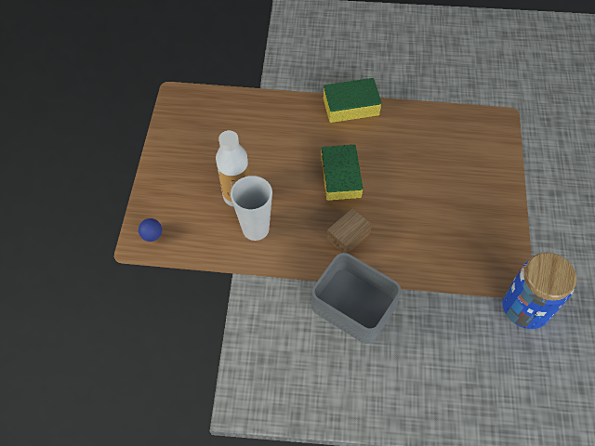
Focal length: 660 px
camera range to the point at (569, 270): 37.1 inches.
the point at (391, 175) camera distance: 46.3 inches.
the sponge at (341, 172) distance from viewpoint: 44.9 inches.
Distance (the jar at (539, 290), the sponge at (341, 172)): 15.2 inches.
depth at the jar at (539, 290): 36.5 inches.
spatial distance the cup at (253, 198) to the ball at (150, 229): 7.0 inches.
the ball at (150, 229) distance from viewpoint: 42.5 inches.
